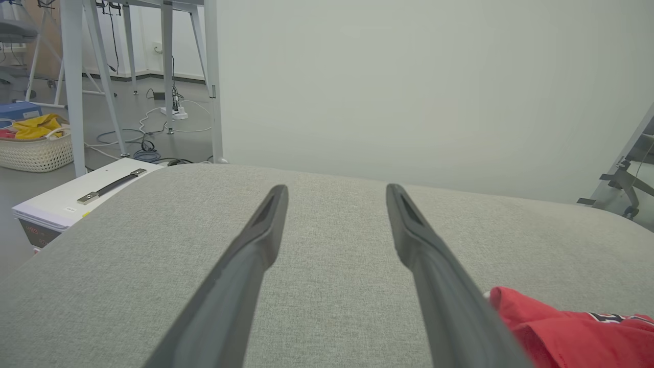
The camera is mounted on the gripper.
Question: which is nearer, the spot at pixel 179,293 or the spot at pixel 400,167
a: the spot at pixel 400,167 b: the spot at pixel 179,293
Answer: b

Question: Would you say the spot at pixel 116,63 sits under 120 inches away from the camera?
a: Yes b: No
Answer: a

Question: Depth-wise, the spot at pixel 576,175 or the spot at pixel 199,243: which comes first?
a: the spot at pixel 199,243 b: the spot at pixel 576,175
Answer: a

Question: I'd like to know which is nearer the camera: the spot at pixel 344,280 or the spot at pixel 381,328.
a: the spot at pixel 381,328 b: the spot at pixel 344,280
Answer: a

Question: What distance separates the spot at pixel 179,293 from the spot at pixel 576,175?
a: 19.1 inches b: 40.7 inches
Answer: b

